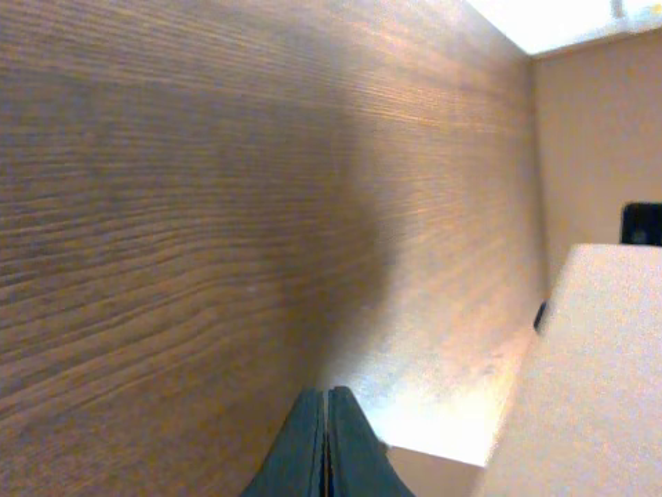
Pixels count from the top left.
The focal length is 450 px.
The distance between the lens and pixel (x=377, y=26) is 31.9 centimetres.
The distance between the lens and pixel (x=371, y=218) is 30.2 centimetres.
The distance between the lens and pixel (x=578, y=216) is 81.5 centimetres.
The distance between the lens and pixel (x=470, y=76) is 49.3 centimetres.
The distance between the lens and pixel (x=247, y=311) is 20.5 centimetres.
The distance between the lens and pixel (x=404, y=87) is 35.4 centimetres.
